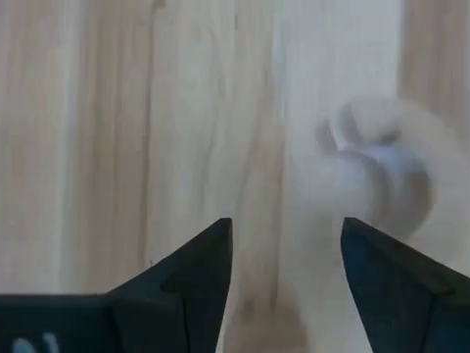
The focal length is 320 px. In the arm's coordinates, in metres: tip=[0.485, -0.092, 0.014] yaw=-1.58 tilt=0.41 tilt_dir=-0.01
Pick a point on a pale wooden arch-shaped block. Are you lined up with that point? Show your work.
Pale wooden arch-shaped block: at (386, 171)
Spot straight below the gripper: (279, 224)
Offset right in the picture: about 0.046 m
Offset up in the picture: about 0.023 m
Picture right, in the arm's axes = (cos(yaw), sin(yaw)) = (cos(-1.58), sin(-1.58)) = (-0.009, -1.000)
Picture up, in the arm's axes = (-sin(yaw), cos(yaw)) = (1.000, -0.009)
Move = offset right * picture right + offset up * picture up = 0.046 * (-0.009, -1.000) + 0.023 * (1.000, -0.009) = (0.023, -0.046) m
Goal = tip + move = (0.485, -0.092) + (0.023, -0.046) = (0.508, -0.138) m
Distance to move = sqrt(0.023^2 + (-0.046)^2) = 0.051 m
Lined up (within 0.02 m)? 0.051 >= 0.02, so no
